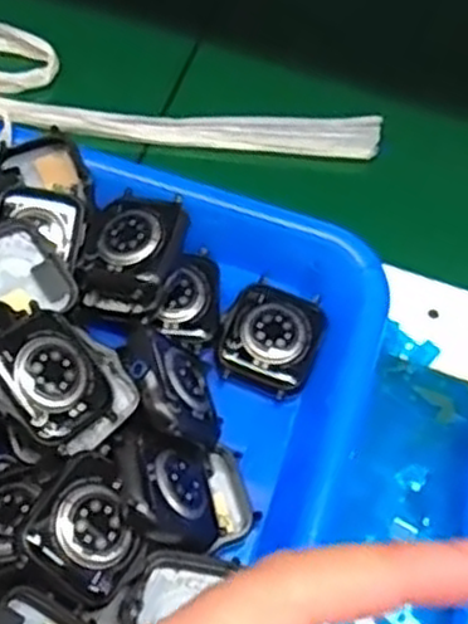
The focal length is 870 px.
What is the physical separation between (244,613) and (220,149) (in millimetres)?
263

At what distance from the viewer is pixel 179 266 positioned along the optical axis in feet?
1.141

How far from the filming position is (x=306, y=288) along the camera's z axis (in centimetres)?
35.9

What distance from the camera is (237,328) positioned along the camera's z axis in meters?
0.342

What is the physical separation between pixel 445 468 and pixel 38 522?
0.159 m

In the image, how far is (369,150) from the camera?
40.5cm

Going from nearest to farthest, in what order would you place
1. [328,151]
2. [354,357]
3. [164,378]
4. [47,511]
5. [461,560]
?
[461,560], [47,511], [164,378], [354,357], [328,151]

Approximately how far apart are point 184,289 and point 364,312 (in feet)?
0.230

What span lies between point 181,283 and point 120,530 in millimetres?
110

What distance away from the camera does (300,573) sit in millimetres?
179

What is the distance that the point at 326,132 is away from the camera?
1.317 ft

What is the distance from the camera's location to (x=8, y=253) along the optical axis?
328 mm

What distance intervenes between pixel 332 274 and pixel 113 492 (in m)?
0.135

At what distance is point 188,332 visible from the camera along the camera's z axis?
341 millimetres

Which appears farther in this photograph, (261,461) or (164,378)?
(261,461)

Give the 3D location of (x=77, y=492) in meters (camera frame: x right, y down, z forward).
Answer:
(-0.049, 0.057, 0.270)

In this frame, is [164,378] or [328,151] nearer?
[164,378]

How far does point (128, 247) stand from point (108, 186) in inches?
1.37

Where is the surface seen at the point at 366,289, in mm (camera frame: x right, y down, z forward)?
(51, -9, 341)

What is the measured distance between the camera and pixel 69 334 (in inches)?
11.69

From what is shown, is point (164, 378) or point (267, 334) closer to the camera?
point (164, 378)

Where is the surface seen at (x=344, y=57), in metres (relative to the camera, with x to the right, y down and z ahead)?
(0.159, -0.373, 1.281)

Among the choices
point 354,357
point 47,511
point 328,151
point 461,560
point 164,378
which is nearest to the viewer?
point 461,560
